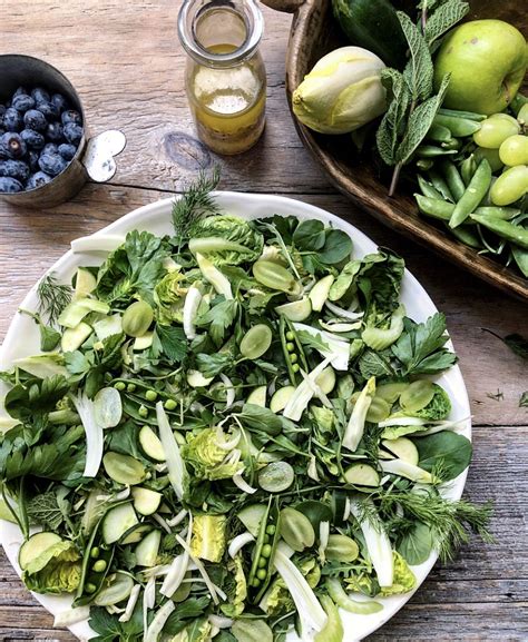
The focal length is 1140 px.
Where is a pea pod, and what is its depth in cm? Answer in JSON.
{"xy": [264, 552], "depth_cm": 69.7}
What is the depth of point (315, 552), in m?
0.714
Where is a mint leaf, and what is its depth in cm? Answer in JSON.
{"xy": [417, 60], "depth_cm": 69.5}
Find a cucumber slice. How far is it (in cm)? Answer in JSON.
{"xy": [36, 547], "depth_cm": 70.4}
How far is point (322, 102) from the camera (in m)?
0.705
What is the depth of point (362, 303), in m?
0.746
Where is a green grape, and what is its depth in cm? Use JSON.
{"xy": [496, 130], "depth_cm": 72.5}
